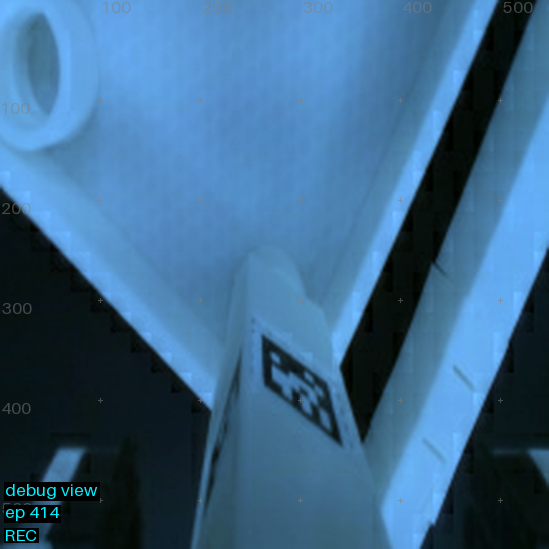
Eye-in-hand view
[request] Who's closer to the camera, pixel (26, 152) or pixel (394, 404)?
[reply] Going with pixel (26, 152).
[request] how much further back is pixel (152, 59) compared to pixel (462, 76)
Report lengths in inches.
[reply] About 0.8 in.
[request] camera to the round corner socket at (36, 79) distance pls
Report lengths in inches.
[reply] It's about 6.1 in away.
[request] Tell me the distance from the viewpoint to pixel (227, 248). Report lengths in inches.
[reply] Close to 6.7 in.
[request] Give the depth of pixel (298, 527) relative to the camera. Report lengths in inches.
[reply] Around 2.5 in.
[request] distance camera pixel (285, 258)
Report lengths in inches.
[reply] It's about 6.6 in away.
